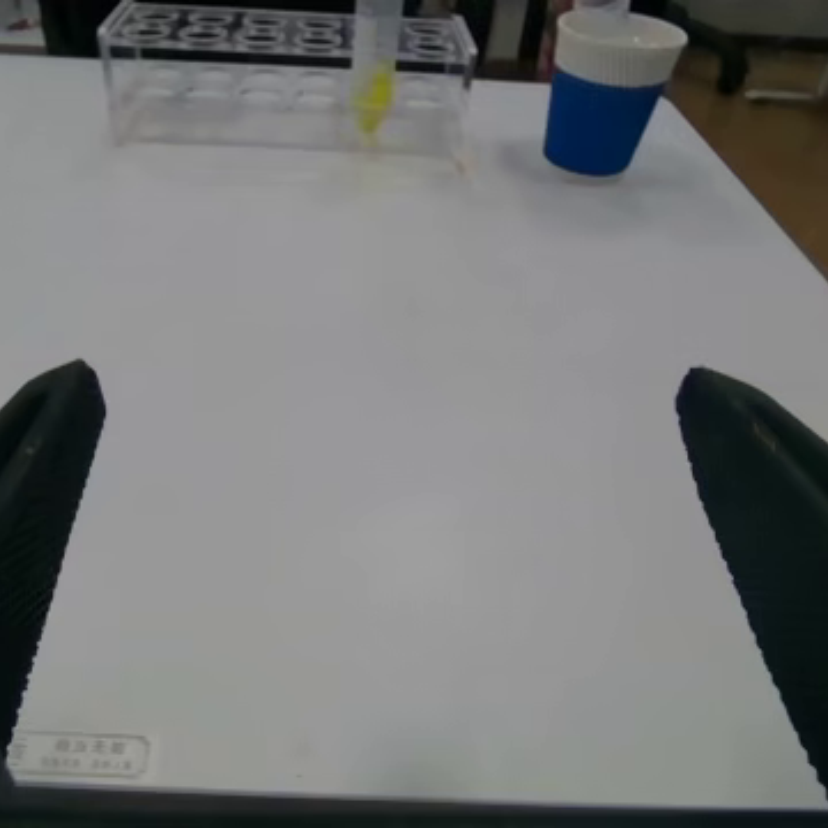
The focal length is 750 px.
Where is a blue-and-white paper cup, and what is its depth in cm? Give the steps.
Location: (619, 54)
Edges: (552, 88), (655, 99)
Apparent size = sqrt((655 - 552)**2 + (99 - 88)**2) = 104 px
True size ~ 6.2 cm
Distance from the camera = focal length * true size / apparent size = 750 * 6.2 / 104 = 44.7 cm
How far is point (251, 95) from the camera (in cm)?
56.3
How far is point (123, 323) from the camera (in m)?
0.362
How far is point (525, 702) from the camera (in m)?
0.230
